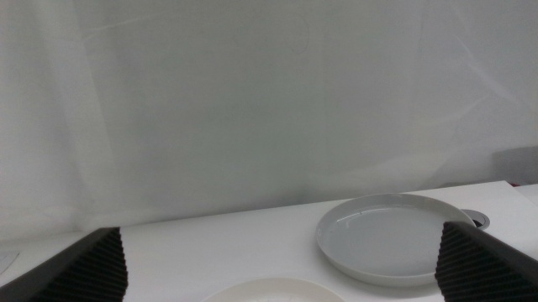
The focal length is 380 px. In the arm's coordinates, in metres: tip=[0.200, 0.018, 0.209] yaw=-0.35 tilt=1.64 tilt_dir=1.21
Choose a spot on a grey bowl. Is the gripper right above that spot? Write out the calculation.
Grey bowl: at (387, 237)
Where the gripper would land: below the image
Error right in the image ~ 0.118 m
Error up in the image ~ 0.333 m
Image right, in the arm's axes = (cos(yaw), sin(yaw)) = (cos(-0.35), sin(-0.35)) = (0.939, -0.343)
Image up, in the arm's axes = (-sin(yaw), cos(yaw)) = (0.343, 0.939)
Move = error right * image right + error up * image up = 0.118 * (0.939, -0.343) + 0.333 * (0.343, 0.939) = (0.225, 0.272) m
New position = tip + move = (0.200, 0.018) + (0.225, 0.272) = (0.425, 0.290) m
Distance to move = sqrt(0.225**2 + 0.272**2) = 0.353 m
Lined up (within 0.02 m)? 0.353 >= 0.02, so no
